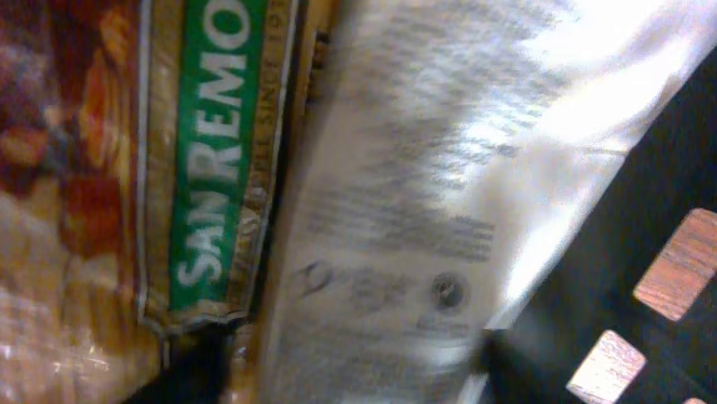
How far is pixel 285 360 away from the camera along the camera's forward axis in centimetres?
7.2

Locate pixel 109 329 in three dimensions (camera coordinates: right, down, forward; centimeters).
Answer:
(-4.9, 2.5, 7.8)

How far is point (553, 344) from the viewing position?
107 mm

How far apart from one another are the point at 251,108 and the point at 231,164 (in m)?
0.010

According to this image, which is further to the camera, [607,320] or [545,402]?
[607,320]

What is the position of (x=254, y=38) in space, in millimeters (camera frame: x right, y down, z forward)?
(-17, -27, 66)

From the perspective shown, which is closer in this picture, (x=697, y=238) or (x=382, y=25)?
(x=382, y=25)

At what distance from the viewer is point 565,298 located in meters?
0.106

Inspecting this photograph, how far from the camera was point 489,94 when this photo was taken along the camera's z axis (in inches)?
2.55

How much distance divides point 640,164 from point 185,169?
0.101 meters

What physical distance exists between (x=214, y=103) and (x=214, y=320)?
4.1 centimetres

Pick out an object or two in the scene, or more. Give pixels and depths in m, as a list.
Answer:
- San Remo packet [209, 149]: 0.070 m
- white packet [427, 198]: 0.067 m

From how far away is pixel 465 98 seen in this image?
64 millimetres

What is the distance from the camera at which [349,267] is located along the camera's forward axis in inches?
2.68

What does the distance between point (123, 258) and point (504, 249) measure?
2.79 inches

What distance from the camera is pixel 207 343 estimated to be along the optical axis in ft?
0.280

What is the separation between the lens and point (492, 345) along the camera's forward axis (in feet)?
0.281
